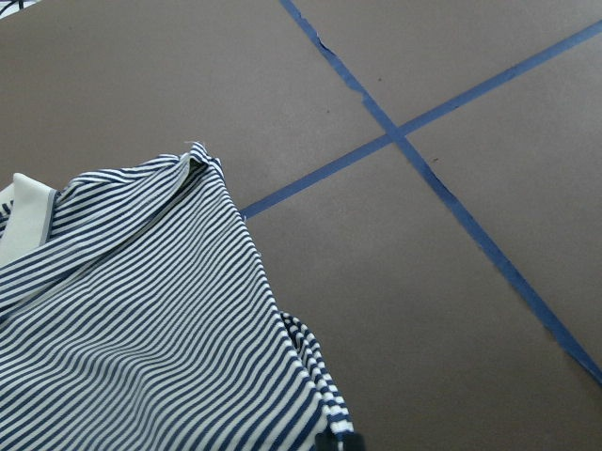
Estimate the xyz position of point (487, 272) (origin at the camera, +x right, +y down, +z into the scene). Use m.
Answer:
(0.124, 0.033, 0.292)

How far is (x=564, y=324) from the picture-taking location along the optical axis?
270 mm

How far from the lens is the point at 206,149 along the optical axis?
0.374m

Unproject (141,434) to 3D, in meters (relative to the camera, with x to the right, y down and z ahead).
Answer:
(-0.087, 0.114, 0.234)

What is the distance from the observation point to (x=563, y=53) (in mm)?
369

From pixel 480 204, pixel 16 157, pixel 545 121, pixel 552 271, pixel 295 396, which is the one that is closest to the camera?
pixel 295 396

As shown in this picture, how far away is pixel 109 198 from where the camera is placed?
0.321 m

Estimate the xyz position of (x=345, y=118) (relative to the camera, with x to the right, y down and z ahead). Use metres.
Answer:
(0.037, -0.090, 0.370)

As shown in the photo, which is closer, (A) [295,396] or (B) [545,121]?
(A) [295,396]

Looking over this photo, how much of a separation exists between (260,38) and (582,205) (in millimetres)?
320

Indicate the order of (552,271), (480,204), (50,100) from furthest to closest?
(50,100)
(480,204)
(552,271)

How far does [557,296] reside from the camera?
278 mm

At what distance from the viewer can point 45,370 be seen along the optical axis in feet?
0.903

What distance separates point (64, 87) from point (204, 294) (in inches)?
12.07

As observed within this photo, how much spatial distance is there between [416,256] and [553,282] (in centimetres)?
8.8

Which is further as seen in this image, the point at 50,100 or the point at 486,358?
the point at 50,100

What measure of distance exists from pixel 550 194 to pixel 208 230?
243 millimetres

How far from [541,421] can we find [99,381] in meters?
0.263

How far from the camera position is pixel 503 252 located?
29.7 centimetres

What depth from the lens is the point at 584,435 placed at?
24.2cm

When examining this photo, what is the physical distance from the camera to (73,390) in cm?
26.6

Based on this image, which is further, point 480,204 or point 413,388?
point 480,204

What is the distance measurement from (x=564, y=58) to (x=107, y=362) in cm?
42.1
